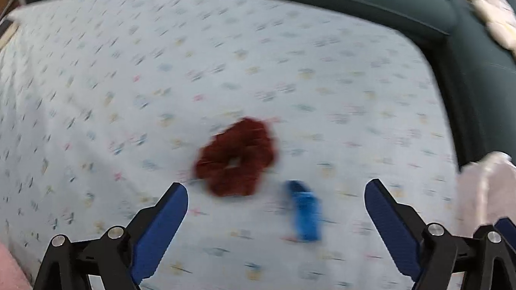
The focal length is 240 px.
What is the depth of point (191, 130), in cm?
25.5
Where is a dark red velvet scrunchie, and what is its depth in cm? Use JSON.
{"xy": [232, 164], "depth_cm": 22.9}
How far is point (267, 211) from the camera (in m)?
0.223
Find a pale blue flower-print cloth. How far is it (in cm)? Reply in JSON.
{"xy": [98, 108], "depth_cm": 24.6}
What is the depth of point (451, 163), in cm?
27.9
